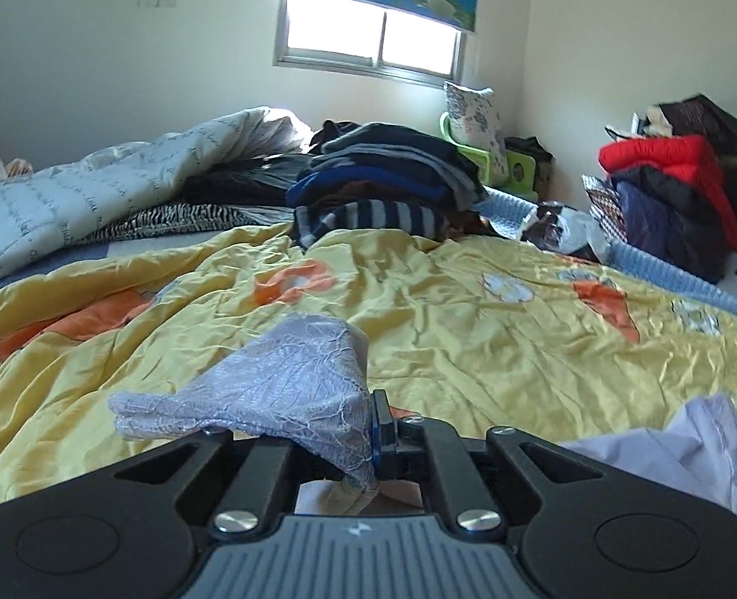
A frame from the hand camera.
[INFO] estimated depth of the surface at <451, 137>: 1.983 metres
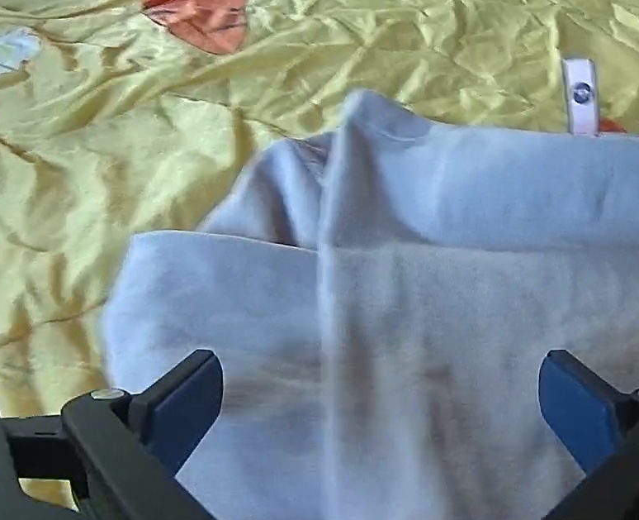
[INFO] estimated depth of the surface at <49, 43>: 0.374 metres
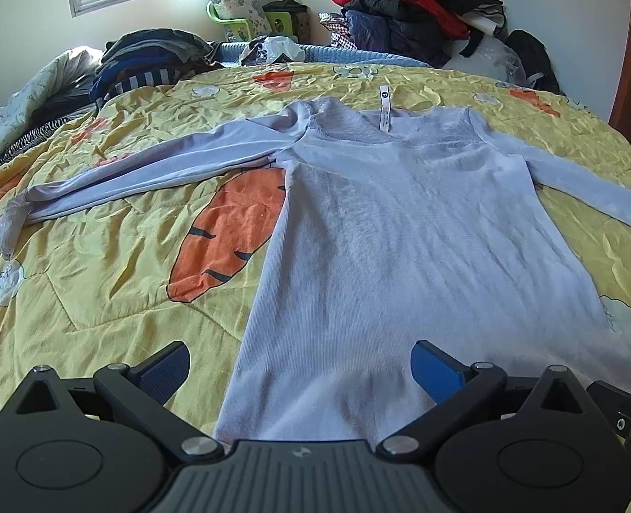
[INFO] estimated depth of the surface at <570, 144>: 0.455 metres
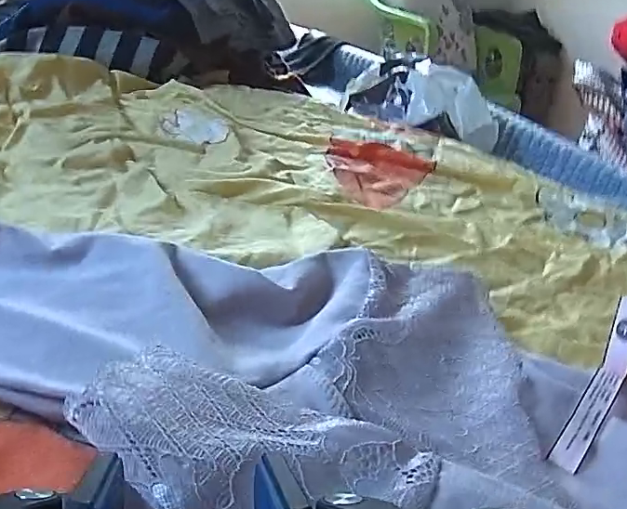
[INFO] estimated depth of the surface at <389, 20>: 2.041 metres
